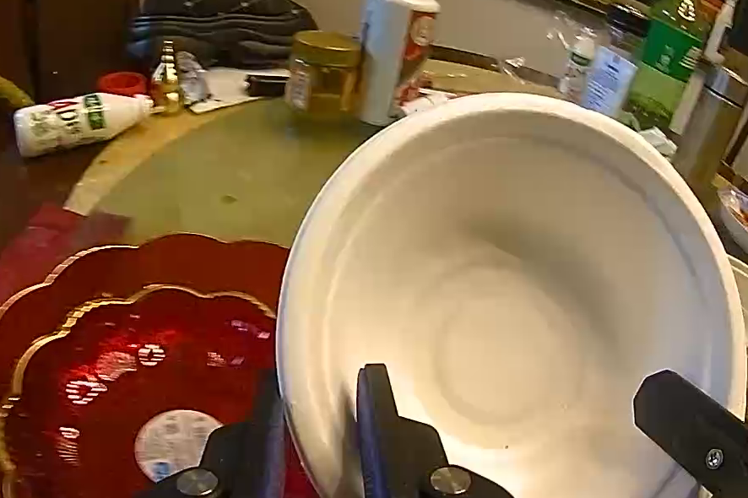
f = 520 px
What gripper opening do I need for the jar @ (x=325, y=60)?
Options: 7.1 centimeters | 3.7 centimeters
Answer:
7.1 centimeters
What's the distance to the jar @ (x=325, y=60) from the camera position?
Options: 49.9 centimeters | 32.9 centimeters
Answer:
49.9 centimeters
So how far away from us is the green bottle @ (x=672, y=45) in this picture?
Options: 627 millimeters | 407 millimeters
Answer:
627 millimeters
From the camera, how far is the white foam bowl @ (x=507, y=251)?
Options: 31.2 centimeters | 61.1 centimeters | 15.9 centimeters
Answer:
15.9 centimeters
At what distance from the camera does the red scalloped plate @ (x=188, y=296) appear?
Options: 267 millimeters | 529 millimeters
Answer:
267 millimeters
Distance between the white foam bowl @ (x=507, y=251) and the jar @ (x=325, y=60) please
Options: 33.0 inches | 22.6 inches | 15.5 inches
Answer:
15.5 inches
